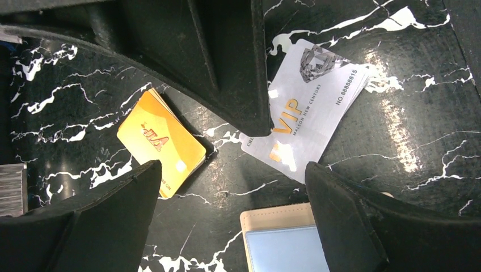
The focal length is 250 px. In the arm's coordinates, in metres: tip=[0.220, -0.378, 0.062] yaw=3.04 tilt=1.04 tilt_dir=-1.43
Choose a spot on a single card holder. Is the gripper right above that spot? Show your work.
Single card holder: at (275, 215)
Spot straight below the gripper: (254, 167)
Error right in the image ≈ 0.017 m
Error up in the image ≈ -0.035 m
Image right, in the arm's axes = (cos(yaw), sin(yaw)) = (cos(3.04), sin(3.04)) = (-0.995, 0.101)
Image up, in the arm's axes = (-sin(yaw), cos(yaw)) = (-0.101, -0.995)
Move = error right × image right + error up × image up = 0.017 × (-0.995, 0.101) + (-0.035) × (-0.101, -0.995) = (-0.013, 0.037) m
Goal = tip + move = (0.220, -0.378) + (-0.013, 0.037) = (0.207, -0.341) m
Distance to move = √((-0.013)² + 0.037²) = 0.039 m
Lined up (within 0.02 m)? 0.039 ≥ 0.02, so no
